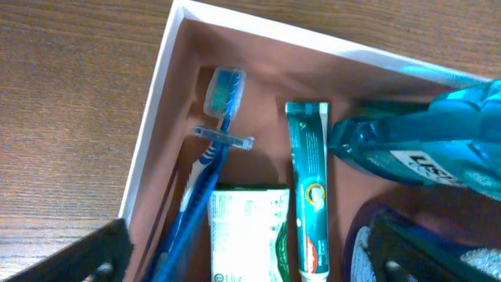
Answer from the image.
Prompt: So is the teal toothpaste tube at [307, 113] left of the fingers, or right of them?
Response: right

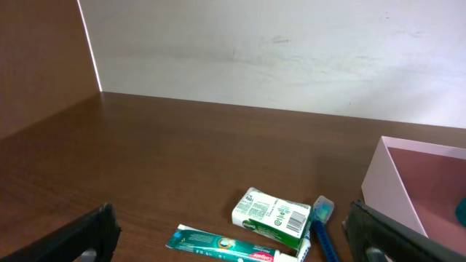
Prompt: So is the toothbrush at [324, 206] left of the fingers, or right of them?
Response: right

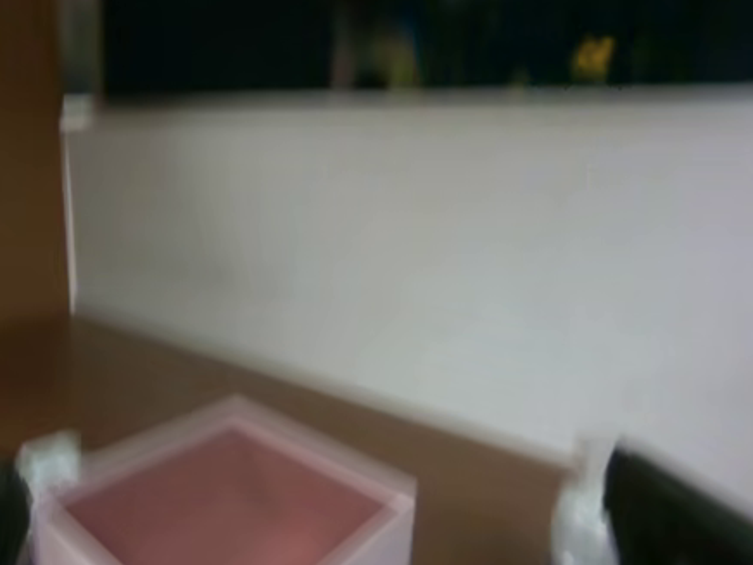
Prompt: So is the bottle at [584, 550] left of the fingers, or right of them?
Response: right

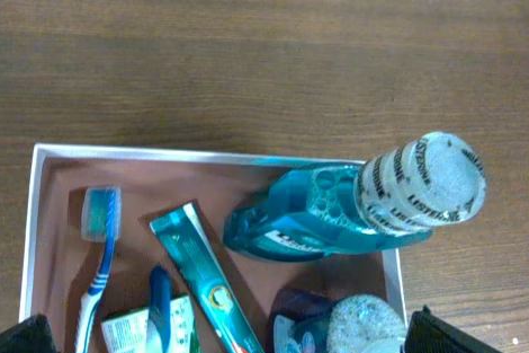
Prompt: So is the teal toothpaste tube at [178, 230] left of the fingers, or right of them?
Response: left

